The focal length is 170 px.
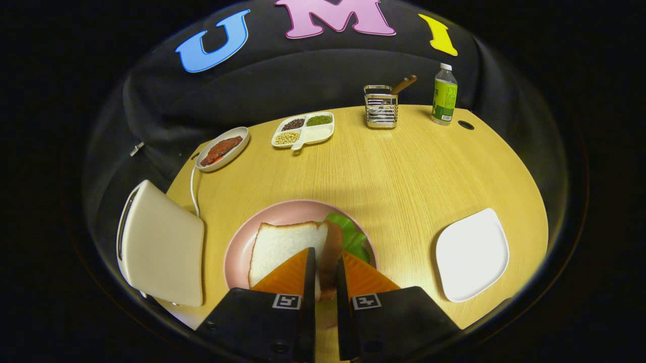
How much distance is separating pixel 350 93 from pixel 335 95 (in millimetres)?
50

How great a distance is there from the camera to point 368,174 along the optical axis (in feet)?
0.915

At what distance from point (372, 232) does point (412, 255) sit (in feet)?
0.223

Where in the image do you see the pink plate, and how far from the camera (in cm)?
(236, 252), 19.6 cm

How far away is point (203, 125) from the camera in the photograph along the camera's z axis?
51.9 centimetres

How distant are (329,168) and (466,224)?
0.261 metres

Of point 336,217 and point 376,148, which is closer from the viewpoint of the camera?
point 336,217

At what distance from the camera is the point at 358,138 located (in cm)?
35.2

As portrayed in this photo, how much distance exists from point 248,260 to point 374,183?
238 millimetres

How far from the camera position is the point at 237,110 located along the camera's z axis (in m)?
0.496

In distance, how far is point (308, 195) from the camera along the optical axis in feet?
0.899

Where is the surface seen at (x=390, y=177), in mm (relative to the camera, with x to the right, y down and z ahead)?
(106, -20, 265)

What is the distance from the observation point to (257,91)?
445mm

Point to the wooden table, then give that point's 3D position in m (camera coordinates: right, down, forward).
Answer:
[404,171], at (0.134, -0.033, 0.268)

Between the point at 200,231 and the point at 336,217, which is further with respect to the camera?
the point at 200,231

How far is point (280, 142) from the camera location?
1.234ft

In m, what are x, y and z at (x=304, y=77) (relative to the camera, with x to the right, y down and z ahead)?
(-0.077, -0.417, 0.425)

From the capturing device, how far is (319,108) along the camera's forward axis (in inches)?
20.88

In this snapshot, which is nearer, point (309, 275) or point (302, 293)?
point (302, 293)

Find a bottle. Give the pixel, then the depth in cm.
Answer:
(444, 96), 27.2 cm

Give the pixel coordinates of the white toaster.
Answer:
[161, 247]
